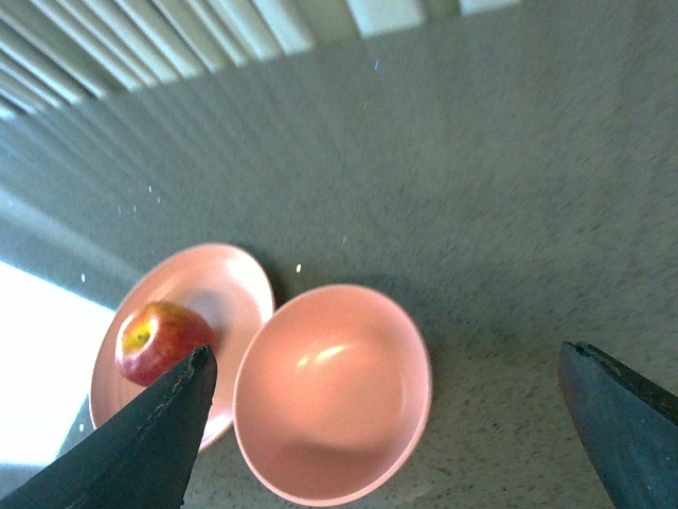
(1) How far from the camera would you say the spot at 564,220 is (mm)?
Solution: 312 mm
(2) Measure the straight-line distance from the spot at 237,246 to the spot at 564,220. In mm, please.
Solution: 306 mm
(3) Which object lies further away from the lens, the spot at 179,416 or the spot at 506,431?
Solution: The spot at 506,431
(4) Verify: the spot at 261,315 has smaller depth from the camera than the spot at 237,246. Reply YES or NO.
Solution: YES
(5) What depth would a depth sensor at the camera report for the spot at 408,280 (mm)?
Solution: 342 mm
